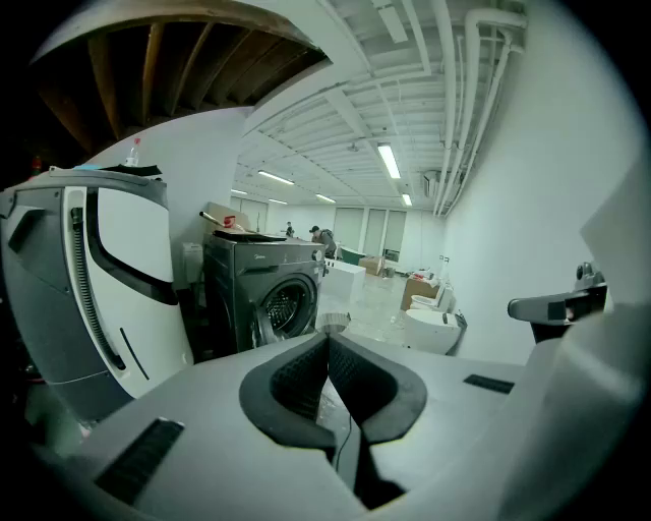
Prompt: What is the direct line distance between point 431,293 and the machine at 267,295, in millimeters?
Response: 3035 mm.

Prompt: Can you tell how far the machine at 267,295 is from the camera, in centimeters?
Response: 73.6 cm.

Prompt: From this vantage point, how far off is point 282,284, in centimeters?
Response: 80.0 cm.

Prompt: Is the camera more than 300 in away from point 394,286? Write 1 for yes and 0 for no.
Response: 0

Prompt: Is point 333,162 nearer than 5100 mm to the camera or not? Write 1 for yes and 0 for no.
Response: 1

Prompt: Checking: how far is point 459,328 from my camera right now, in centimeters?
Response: 133.8 cm.

